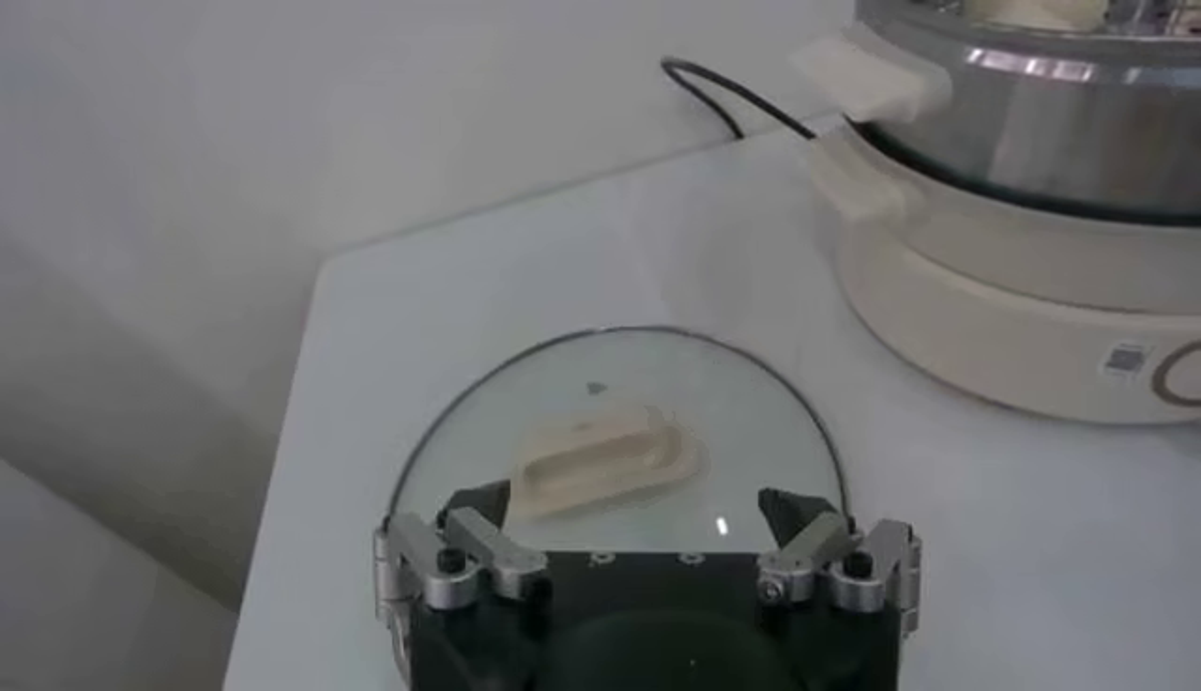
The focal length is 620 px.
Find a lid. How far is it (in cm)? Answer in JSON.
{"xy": [635, 423], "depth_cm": 34.7}
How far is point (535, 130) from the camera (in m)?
0.58
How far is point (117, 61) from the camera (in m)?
0.47
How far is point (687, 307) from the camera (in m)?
0.48
